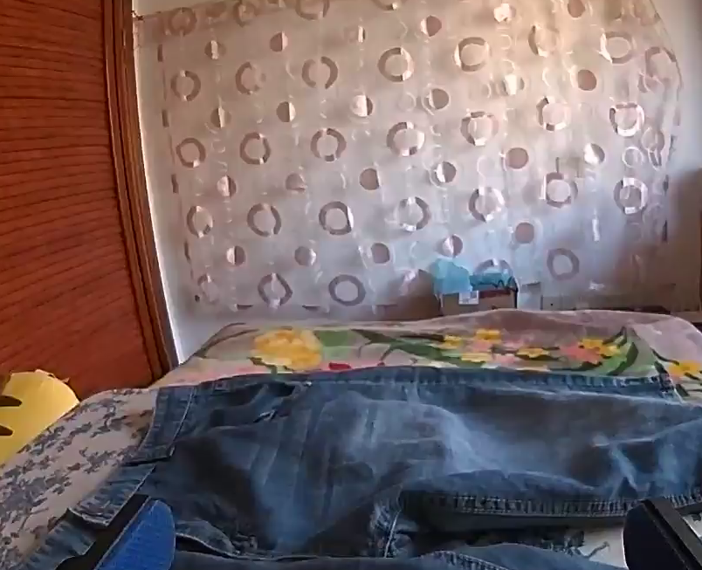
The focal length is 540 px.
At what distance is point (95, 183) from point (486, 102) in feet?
4.678

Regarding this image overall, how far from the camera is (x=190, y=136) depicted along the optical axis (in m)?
2.239

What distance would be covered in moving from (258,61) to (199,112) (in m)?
0.337

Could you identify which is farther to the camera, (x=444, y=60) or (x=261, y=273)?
(x=261, y=273)

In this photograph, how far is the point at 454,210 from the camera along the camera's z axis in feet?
6.842

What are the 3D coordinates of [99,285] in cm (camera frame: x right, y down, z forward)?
(-70.2, -1.5, 139.8)

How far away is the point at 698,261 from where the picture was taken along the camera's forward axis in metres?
1.871

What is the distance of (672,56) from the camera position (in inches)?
68.21

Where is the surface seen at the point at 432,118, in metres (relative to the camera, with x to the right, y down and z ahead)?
(0.308, -0.658, 2.034)

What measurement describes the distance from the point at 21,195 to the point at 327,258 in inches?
52.37

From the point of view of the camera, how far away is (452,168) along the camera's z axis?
2061mm

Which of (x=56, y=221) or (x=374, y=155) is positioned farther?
(x=374, y=155)

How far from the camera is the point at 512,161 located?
6.552 feet

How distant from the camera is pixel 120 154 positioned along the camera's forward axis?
1.502 metres

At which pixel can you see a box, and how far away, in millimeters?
(474, 290), 1925 millimeters

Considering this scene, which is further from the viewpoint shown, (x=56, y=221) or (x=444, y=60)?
(x=444, y=60)

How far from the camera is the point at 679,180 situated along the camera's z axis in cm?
182.0

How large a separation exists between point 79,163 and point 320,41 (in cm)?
113.8
